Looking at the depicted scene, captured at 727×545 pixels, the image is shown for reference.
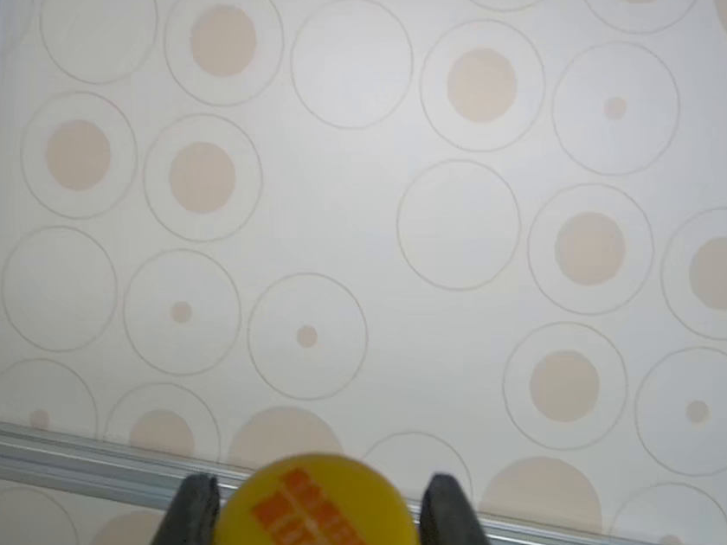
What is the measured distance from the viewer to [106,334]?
0.509 meters

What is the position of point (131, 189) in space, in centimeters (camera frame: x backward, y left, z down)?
(-48.5, 20.2, -6.9)

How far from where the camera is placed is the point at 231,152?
1.582 ft

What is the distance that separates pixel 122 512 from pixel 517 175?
445mm

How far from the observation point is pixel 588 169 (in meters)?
0.496

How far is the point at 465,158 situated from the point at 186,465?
340 millimetres

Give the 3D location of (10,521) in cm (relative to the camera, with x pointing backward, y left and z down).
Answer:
(-53.9, 32.0, 20.5)

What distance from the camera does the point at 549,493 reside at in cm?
54.8

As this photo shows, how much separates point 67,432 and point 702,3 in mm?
642

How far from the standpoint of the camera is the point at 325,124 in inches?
18.92

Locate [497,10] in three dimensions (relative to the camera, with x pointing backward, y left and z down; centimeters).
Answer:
(-46.8, -11.0, -20.5)

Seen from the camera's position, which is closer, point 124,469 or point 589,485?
point 124,469

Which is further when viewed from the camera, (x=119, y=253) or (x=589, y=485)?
(x=589, y=485)

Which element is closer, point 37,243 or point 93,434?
point 37,243

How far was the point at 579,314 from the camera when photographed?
51.9cm

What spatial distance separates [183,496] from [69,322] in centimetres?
47.8

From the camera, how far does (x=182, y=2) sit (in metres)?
0.456

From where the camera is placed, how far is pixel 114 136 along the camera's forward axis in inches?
18.73

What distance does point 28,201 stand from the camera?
48.5cm

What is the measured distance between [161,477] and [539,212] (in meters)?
0.377

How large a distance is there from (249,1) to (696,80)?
0.376 meters
